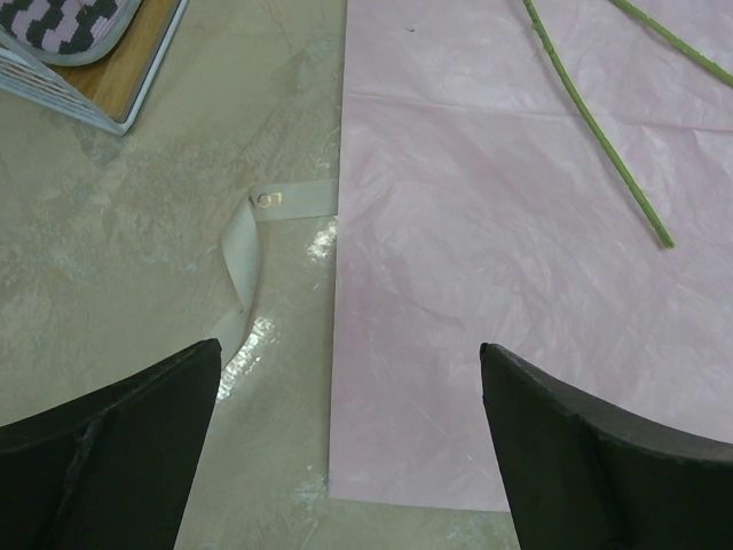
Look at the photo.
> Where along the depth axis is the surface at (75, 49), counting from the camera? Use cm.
About 26.8 cm.
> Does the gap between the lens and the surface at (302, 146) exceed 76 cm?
no
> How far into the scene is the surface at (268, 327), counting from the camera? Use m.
Maybe 0.299 m.
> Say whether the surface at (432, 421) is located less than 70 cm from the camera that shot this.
yes
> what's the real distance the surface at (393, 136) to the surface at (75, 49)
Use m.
Roughly 0.203 m in a straight line.
